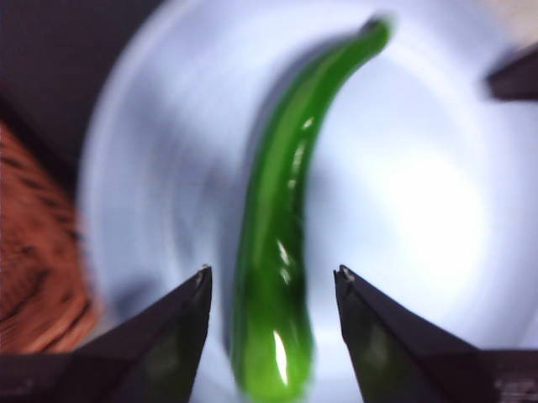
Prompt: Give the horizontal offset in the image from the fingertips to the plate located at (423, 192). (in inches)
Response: Right 3.1in

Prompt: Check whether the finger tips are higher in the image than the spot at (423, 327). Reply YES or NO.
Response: YES

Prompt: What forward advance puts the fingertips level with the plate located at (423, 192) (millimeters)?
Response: 78mm

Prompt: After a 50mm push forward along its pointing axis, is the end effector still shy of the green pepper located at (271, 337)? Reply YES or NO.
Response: NO

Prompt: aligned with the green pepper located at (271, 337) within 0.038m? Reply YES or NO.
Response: NO

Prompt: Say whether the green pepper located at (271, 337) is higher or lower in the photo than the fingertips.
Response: Lower

